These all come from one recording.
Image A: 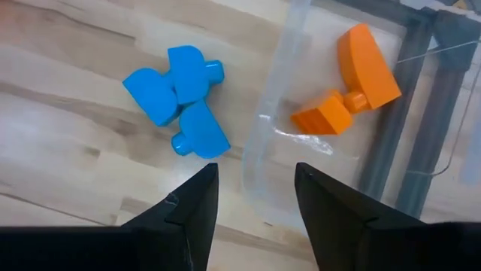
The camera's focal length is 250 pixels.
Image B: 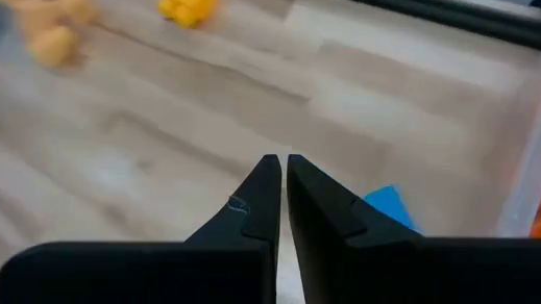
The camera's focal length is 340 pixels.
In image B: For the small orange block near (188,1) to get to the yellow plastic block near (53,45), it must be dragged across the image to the left.
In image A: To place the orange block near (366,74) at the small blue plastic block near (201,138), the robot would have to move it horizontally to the left in the image.
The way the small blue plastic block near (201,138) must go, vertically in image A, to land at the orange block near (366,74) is up.
